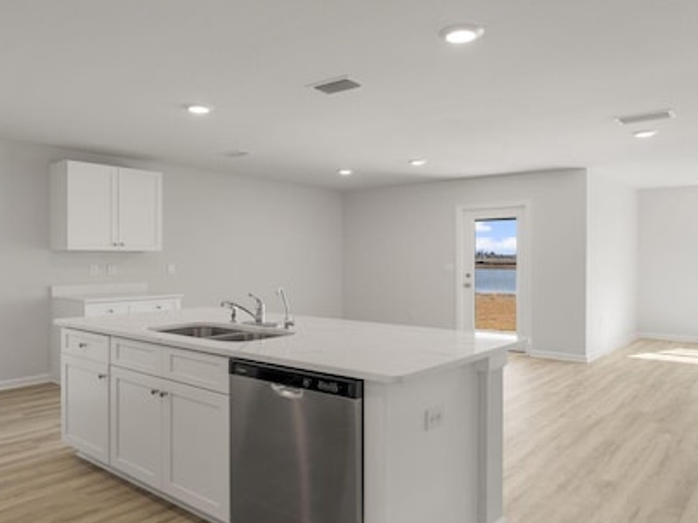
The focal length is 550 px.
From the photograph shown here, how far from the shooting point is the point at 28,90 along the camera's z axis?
3535mm

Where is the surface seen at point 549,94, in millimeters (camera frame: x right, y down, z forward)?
(1303, -1085, 3654)

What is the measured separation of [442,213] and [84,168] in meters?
4.62

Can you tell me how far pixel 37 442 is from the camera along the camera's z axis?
11.8 feet

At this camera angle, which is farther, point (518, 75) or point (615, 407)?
point (615, 407)

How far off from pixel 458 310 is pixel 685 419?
3617mm

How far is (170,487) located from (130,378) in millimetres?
600

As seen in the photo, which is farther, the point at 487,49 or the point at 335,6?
the point at 487,49

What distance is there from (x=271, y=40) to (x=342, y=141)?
2.35 metres

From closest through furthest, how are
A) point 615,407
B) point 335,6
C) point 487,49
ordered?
point 335,6, point 487,49, point 615,407

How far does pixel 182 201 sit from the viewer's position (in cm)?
657

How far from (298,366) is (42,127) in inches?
146

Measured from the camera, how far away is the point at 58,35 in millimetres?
2666

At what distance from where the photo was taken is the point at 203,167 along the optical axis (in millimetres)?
6607

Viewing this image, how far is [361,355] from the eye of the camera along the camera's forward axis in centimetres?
216

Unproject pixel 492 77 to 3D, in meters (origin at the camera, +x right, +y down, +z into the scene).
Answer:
(0.84, -1.09, 3.31)

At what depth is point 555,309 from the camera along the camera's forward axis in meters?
6.75

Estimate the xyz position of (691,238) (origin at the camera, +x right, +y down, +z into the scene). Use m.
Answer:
(4.91, -0.33, 8.07)

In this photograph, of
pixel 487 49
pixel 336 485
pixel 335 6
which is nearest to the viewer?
pixel 336 485

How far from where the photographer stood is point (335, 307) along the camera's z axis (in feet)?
29.0

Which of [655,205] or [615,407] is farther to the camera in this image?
[655,205]

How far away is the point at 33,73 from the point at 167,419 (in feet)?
7.10

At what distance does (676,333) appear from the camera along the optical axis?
8241 millimetres
